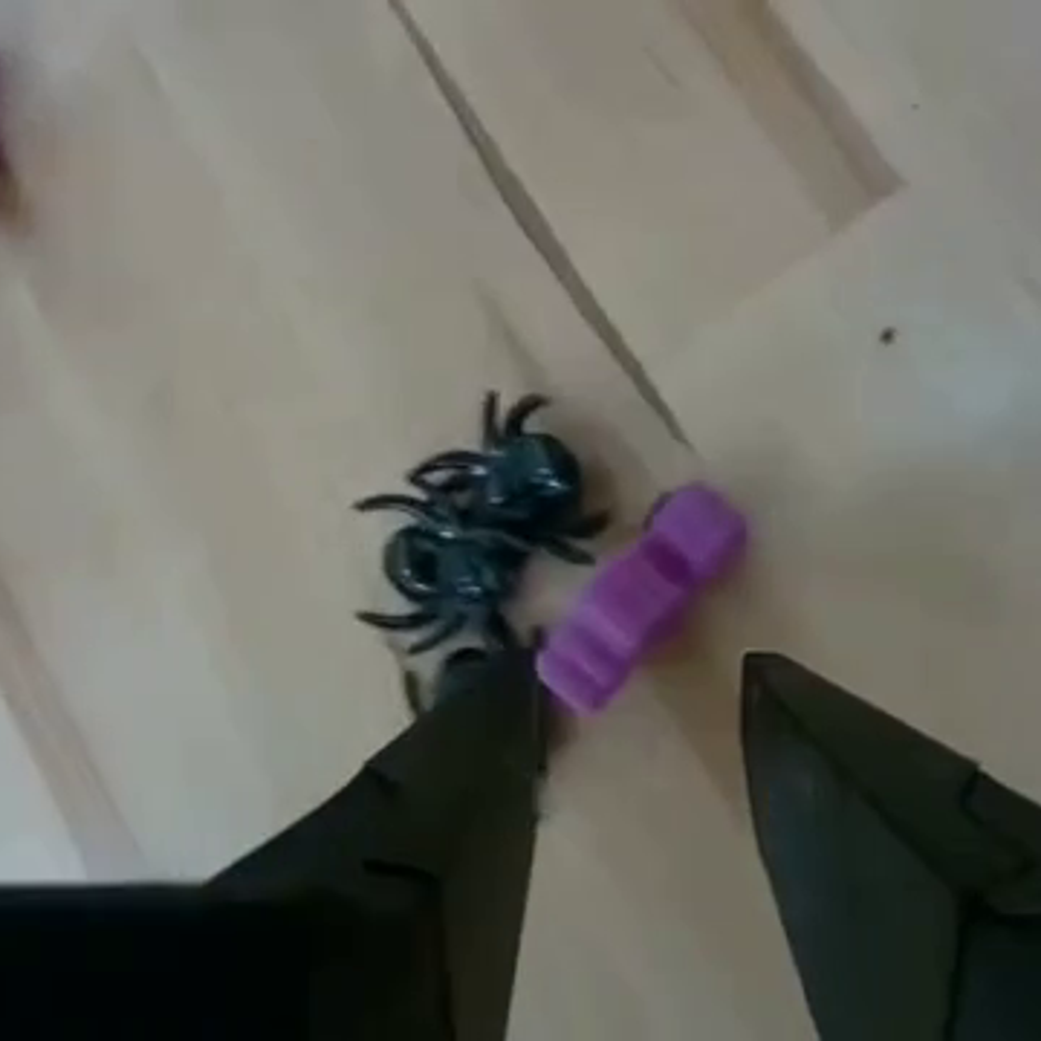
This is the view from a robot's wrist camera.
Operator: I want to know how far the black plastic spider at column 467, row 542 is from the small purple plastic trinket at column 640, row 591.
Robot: 1.1 in
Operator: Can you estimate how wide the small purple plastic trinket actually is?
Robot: 0.5 in
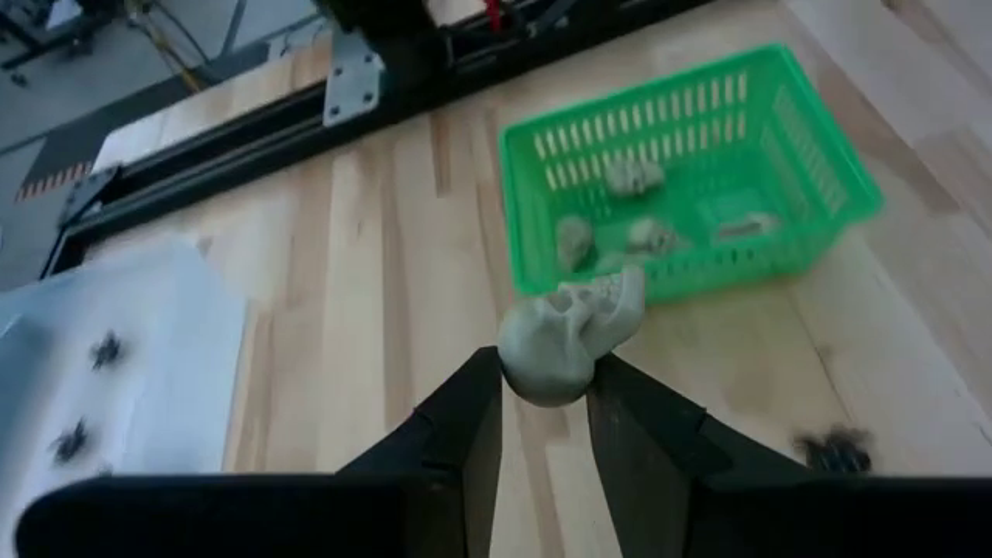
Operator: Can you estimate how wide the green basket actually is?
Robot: 6.0 in
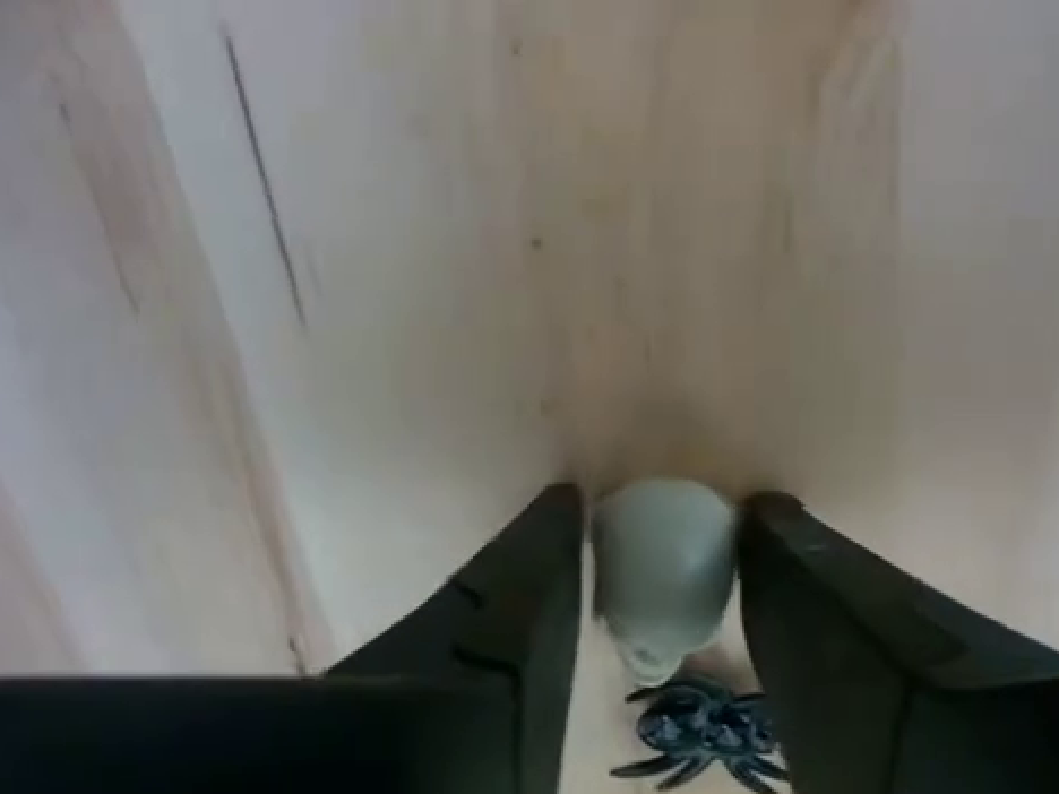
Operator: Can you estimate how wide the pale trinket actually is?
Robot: 0.7 in
